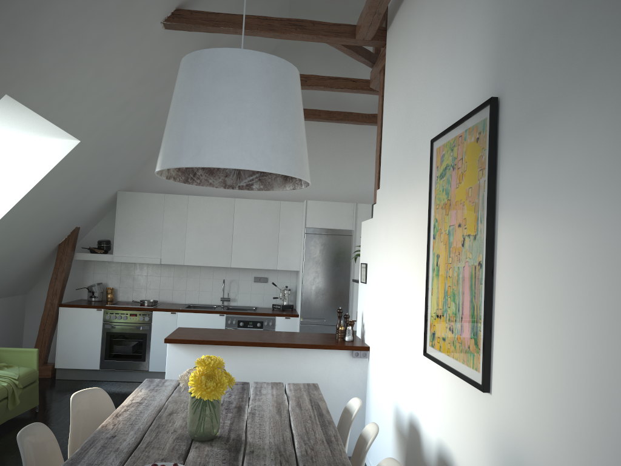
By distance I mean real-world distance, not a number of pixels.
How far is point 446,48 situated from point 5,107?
3.06 metres

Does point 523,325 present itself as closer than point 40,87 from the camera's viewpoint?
Yes

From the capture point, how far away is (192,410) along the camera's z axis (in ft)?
7.78

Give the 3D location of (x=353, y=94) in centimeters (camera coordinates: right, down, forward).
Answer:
(62, -199, 770)

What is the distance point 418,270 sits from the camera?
318cm

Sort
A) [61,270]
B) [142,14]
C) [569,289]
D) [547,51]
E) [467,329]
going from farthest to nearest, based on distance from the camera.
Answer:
[61,270], [142,14], [467,329], [547,51], [569,289]

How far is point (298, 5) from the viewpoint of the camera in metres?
6.70

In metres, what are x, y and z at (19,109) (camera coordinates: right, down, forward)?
(-2.11, -0.89, 3.90)

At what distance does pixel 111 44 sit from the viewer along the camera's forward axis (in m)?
4.08

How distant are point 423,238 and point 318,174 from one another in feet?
15.1

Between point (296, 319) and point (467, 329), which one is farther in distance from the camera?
point (296, 319)

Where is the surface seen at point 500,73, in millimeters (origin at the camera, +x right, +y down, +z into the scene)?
(772, -649, 2191)

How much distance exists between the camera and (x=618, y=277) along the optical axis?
1388 mm

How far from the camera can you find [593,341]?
1478mm

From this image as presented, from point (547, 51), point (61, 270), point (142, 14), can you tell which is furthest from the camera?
point (61, 270)

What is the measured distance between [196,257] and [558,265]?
226 inches

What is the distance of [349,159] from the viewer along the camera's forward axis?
7660mm

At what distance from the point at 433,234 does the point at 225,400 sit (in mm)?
1500

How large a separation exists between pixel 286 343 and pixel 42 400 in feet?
9.75

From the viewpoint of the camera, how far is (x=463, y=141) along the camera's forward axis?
2.48 m

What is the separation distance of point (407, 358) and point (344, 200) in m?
4.47

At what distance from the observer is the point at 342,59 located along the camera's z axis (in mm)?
7719
